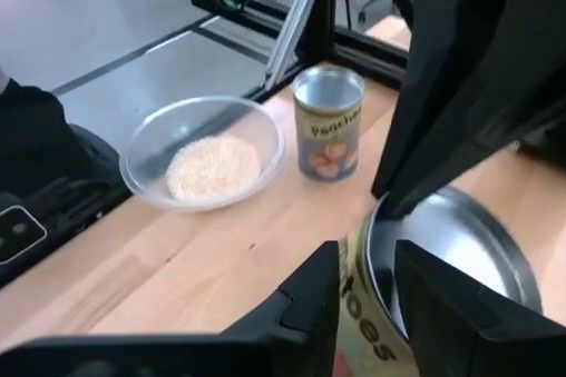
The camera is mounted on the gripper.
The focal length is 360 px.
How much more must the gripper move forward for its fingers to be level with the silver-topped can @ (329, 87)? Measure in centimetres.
Approx. 25.9cm
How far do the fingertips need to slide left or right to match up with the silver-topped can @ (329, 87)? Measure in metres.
0.018m left
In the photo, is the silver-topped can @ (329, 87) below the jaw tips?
No
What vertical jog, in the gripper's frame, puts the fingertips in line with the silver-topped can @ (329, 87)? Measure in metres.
0.036m up
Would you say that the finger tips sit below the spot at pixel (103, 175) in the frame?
Yes
